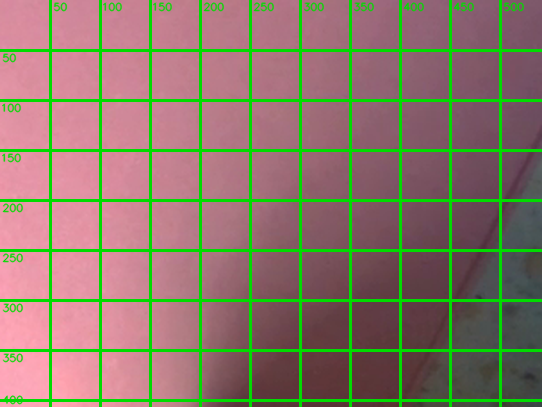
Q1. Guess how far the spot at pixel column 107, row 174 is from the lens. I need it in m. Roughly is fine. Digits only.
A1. 0.08

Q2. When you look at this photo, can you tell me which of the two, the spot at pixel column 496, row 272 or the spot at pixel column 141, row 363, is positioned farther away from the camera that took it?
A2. spot at pixel column 141, row 363

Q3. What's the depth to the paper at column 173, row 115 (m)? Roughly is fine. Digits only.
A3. 0.08

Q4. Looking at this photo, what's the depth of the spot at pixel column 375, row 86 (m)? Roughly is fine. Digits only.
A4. 0.07

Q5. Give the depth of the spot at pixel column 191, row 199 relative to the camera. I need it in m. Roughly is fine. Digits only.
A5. 0.08

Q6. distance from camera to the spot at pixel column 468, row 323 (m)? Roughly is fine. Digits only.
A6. 0.07

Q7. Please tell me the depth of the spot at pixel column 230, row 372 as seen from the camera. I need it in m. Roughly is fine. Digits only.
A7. 0.09

